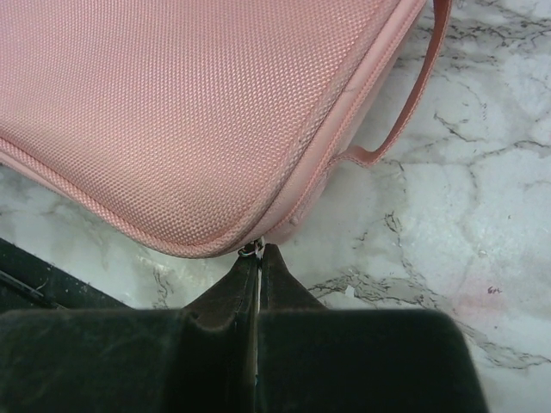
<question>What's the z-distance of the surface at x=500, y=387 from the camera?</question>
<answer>About 19.0 cm.</answer>
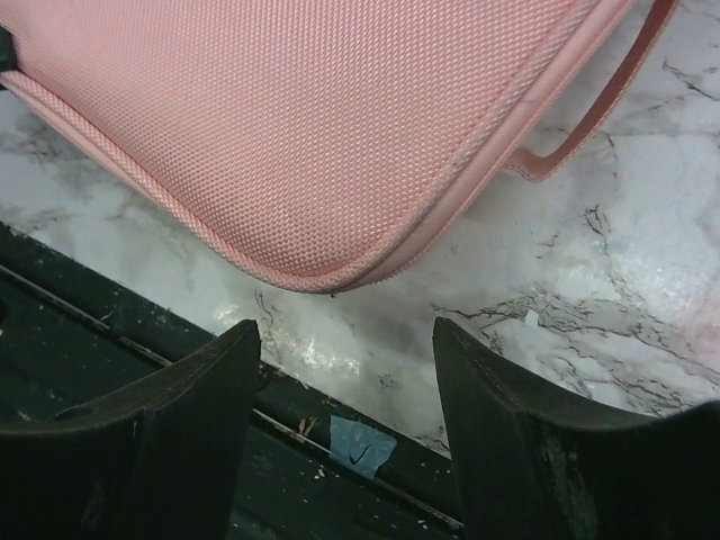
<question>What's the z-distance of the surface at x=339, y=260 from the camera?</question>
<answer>About 11.4 cm.</answer>
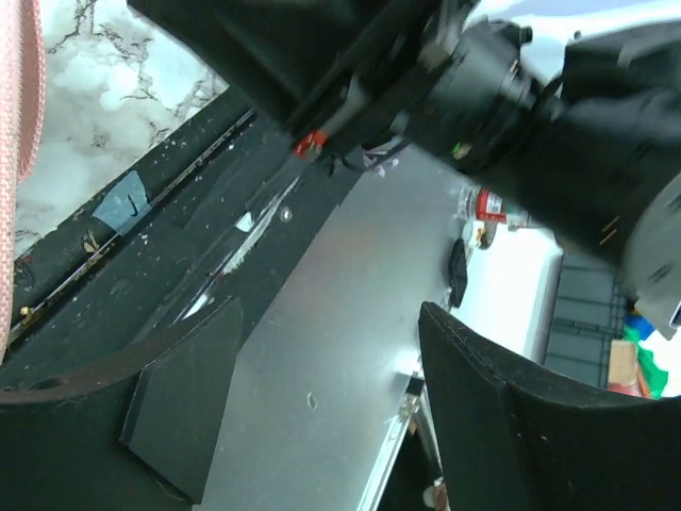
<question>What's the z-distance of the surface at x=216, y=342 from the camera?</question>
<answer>About 12.0 cm.</answer>
